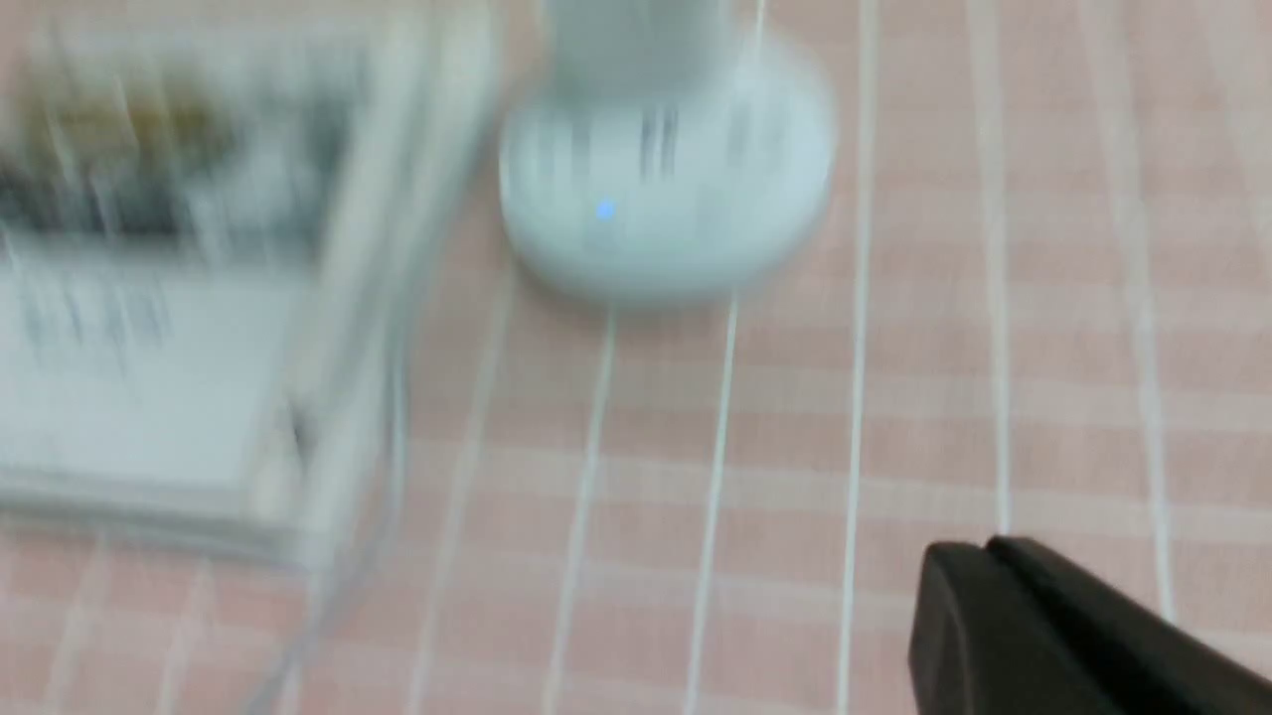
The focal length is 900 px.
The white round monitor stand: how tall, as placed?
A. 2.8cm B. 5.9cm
A. 2.8cm
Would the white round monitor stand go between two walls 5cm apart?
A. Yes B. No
B. No
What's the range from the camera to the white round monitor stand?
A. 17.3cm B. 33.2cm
B. 33.2cm
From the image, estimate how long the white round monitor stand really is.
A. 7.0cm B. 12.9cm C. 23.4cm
B. 12.9cm
